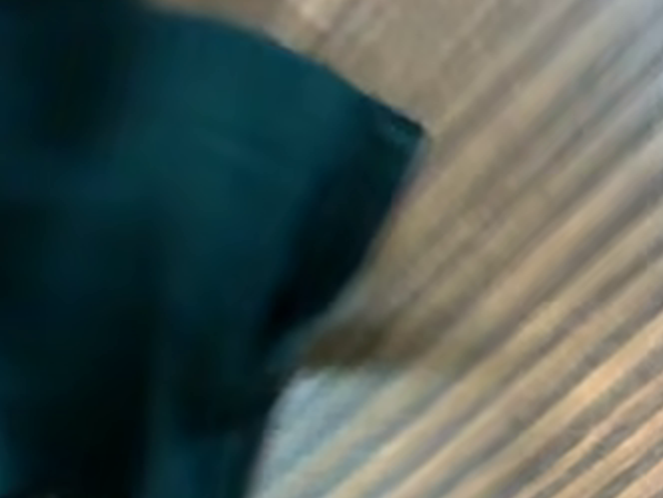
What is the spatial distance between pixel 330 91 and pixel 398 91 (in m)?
0.010

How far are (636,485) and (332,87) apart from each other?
89 millimetres

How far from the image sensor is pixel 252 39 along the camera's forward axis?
0.097 meters

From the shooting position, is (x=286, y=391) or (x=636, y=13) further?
(x=286, y=391)

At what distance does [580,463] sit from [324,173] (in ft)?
0.230

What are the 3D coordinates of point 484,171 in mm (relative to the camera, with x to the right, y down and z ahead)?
(24, -12, 98)

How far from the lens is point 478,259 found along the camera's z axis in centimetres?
10.4

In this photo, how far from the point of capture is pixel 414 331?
0.110m

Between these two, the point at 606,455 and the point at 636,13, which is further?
the point at 606,455

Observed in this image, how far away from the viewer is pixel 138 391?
0.121 meters

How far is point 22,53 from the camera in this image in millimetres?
104

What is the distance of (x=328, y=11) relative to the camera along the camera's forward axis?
9.5 cm

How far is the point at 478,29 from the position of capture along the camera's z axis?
92mm

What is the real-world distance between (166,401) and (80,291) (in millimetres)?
25

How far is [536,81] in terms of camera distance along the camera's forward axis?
0.093 meters

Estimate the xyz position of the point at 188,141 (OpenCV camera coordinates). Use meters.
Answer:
(-0.022, -0.017, 0.104)

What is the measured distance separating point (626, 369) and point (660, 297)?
0.046ft

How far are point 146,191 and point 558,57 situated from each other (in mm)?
67

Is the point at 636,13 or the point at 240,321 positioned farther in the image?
the point at 240,321

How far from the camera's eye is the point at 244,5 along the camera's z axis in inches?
3.79

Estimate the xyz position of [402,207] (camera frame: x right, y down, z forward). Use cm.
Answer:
(1.1, -0.7, 10.3)
